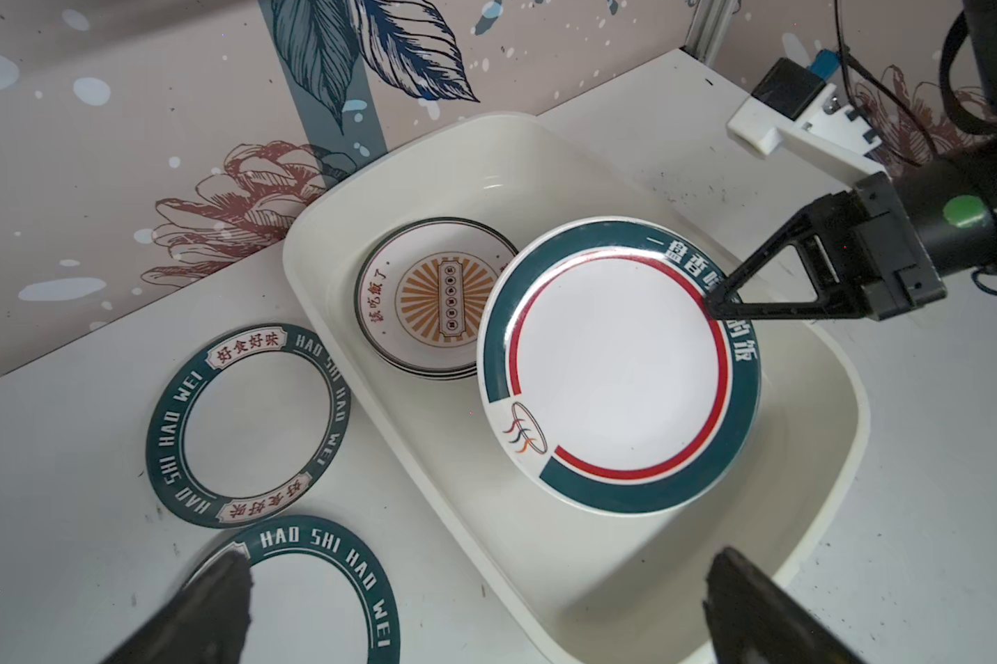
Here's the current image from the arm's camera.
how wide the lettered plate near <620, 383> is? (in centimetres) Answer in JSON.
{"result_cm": 18.1}
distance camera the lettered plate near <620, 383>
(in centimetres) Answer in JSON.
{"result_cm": 31.2}
